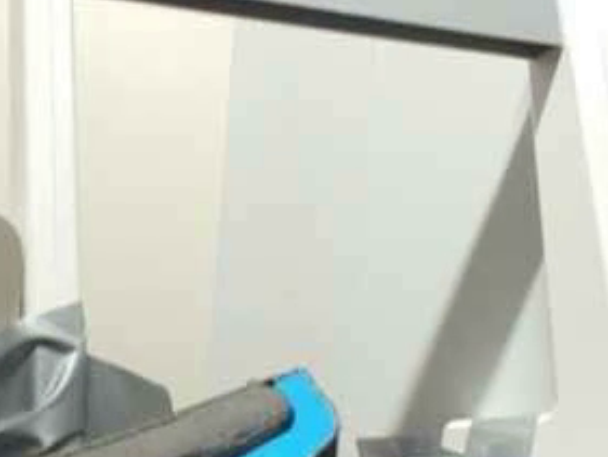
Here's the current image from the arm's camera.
Where along the depth axis is the surface at (x=325, y=9), counting from the camera? Approx. 42.7 cm
How much depth separates the surface at (x=137, y=395) from the surface at (x=107, y=131)? Approx. 86.3 cm
Looking at this photo, what's the depth of the surface at (x=146, y=70)? Approx. 118.5 cm
How far off is the surface at (x=135, y=189) from whoever took this picture? Approx. 118.0 cm
